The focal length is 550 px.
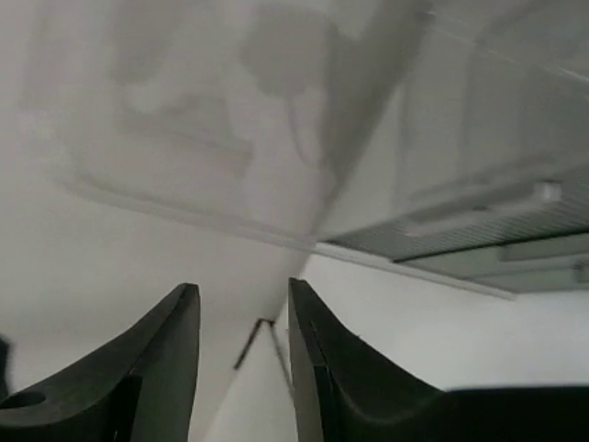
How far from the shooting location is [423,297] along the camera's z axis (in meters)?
0.46

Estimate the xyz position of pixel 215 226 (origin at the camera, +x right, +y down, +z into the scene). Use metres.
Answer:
(-0.093, 0.006, 0.638)

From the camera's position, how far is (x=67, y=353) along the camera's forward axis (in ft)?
2.18

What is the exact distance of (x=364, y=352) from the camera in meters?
0.09

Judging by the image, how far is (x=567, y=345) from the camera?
0.33 metres

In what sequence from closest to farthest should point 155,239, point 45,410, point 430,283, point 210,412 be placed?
point 45,410 → point 430,283 → point 155,239 → point 210,412

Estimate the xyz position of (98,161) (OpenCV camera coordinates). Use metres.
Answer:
(-0.203, -0.062, 0.559)

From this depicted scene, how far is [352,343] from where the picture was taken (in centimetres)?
9.8

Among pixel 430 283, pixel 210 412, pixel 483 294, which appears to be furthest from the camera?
pixel 210 412

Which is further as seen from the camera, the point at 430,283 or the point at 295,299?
the point at 430,283

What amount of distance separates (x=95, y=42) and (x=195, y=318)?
1.469 ft

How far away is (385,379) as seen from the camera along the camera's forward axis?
0.267 ft

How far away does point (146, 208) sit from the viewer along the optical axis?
0.60m

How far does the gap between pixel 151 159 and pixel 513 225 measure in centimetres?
42.8

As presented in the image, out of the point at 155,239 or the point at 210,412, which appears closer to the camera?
the point at 155,239

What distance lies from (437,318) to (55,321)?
446 millimetres

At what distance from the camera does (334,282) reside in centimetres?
58.8

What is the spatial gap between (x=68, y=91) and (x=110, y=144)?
0.216 ft

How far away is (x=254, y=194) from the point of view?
631 millimetres

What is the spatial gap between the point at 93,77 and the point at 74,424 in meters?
0.52

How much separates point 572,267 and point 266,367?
0.47 meters

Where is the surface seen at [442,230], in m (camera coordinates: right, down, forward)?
(0.061, 0.004, 0.232)

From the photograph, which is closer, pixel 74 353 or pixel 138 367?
pixel 138 367
